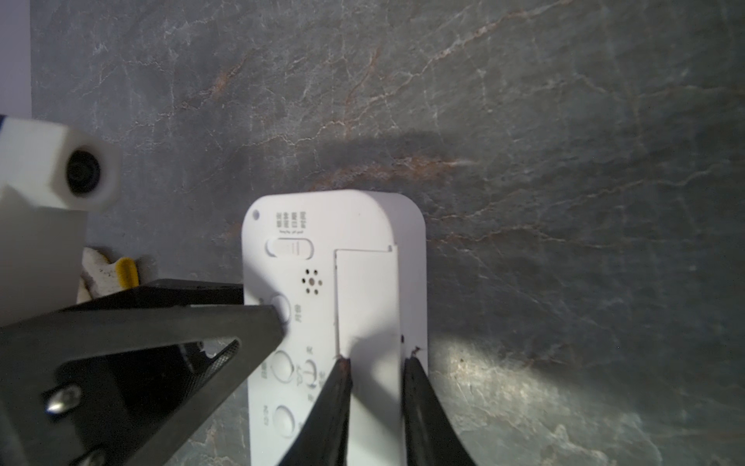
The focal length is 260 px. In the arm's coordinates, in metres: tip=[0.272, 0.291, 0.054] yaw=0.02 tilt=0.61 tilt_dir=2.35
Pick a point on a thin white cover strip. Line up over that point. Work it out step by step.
Thin white cover strip: at (369, 298)
Going straight down, the gripper lands at: (375, 375)
Offset right in the picture ≈ -0.001 m
Offset up in the picture ≈ 0.028 m
Picture right, in the arm's axes = (cos(yaw), sin(yaw)) = (cos(0.02), sin(0.02)) = (1.000, 0.020)
Picture up, in the arm's axes = (-sin(yaw), cos(yaw)) = (-0.020, 1.000)
Move = offset right × picture right + offset up × picture up = -0.001 × (1.000, 0.020) + 0.028 × (-0.020, 1.000) = (-0.002, 0.028) m
Goal = tip + move = (0.272, 0.291) + (-0.002, 0.028) = (0.270, 0.319) m
Distance to move = √((-0.002)² + 0.028²) = 0.028 m
Lined up before moving (within 0.02 m)? 0.028 ≥ 0.02, so no
